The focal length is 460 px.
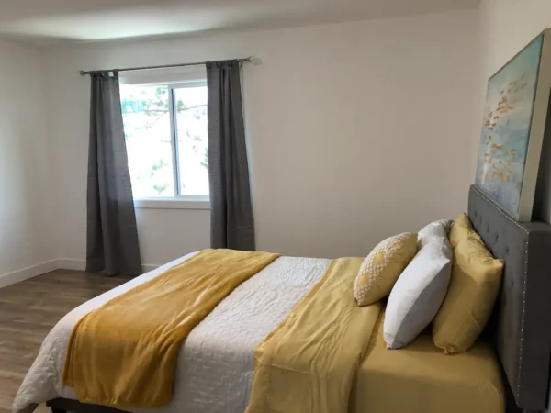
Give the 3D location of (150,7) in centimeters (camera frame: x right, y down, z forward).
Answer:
(-92, -146, 338)

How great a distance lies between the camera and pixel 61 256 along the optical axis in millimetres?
5148

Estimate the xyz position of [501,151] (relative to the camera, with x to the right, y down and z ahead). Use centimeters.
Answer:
(100, -24, 203)

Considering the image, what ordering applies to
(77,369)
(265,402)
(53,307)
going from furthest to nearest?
(53,307)
(77,369)
(265,402)

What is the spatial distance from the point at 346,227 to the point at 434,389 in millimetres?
2602

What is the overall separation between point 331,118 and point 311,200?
75cm

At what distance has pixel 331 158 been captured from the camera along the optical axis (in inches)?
162

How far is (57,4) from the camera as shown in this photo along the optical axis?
332 centimetres

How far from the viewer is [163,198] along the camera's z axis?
4.75m

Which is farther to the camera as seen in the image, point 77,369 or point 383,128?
point 383,128

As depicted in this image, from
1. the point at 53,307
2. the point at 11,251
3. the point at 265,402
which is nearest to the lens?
the point at 265,402

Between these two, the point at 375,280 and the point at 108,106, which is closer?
the point at 375,280

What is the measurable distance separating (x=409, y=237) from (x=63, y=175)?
13.2 ft

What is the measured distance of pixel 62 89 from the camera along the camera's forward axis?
4.86m

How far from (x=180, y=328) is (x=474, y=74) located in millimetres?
2995

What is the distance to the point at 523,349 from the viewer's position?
4.76ft

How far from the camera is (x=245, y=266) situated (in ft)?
9.63

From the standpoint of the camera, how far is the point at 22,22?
379cm

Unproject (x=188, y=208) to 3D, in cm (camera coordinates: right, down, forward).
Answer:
(-87, 2, 462)

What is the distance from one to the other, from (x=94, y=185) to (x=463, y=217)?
358 cm

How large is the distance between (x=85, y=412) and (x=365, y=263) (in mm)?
1493

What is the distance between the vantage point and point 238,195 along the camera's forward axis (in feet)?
14.2
